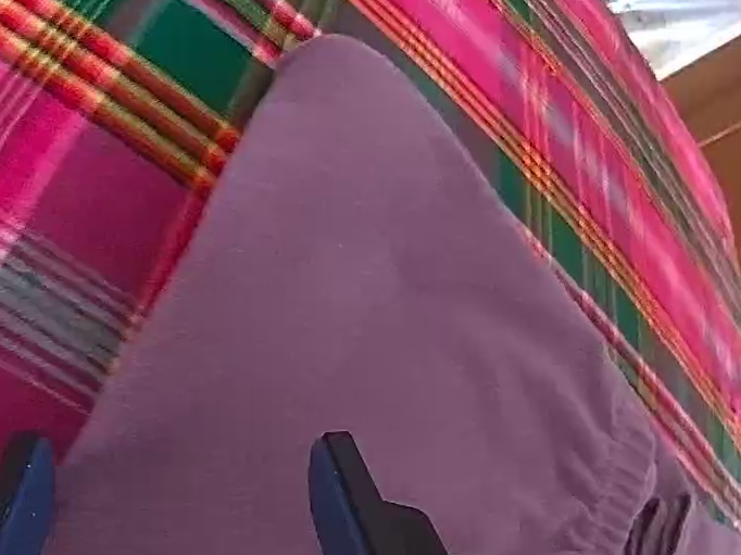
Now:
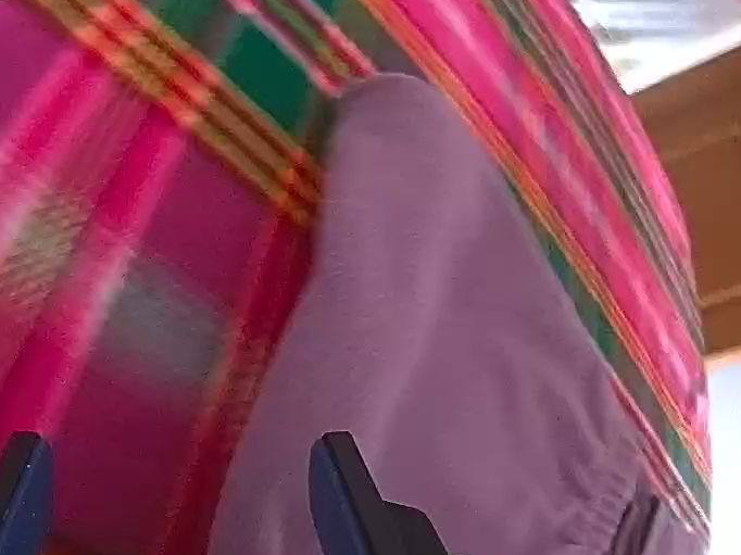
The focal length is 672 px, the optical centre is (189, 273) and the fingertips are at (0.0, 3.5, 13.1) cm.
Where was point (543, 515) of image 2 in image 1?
[533, 512]
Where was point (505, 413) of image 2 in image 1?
[479, 401]
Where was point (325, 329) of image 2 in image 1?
[241, 306]
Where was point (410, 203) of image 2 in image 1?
[329, 169]
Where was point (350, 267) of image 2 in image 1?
[264, 241]
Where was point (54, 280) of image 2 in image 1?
out of view
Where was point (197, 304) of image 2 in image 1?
[87, 282]
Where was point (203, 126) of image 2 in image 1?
[109, 105]
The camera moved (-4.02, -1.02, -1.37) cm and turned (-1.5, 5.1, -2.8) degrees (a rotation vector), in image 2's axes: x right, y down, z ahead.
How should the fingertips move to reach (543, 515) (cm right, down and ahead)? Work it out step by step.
Match in image 1: (533, 512)
Lens distortion: too large to triangulate
Estimated depth ≈ 20.5 cm
Right of the camera ≈ 12.7 cm
Down from the camera ≈ 8.6 cm
From the fingertips = (right, down, depth) − fingertips = (12.7, 8.6, 20.5) − (0.0, 3.5, 13.1) = (12.7, 5.1, 7.4) cm
Between the fingers? no
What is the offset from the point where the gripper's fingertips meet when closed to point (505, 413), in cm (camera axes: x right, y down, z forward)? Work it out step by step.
Match in image 1: (479, 401)
Lens distortion: too large to triangulate
Estimated depth ≈ 20.3 cm
Right of the camera ≈ 10.6 cm
Down from the camera ≈ 4.6 cm
From the fingertips = (right, down, depth) − fingertips = (10.6, 4.6, 20.3) − (0.0, 3.5, 13.1) = (10.6, 1.1, 7.2) cm
Between the fingers? no
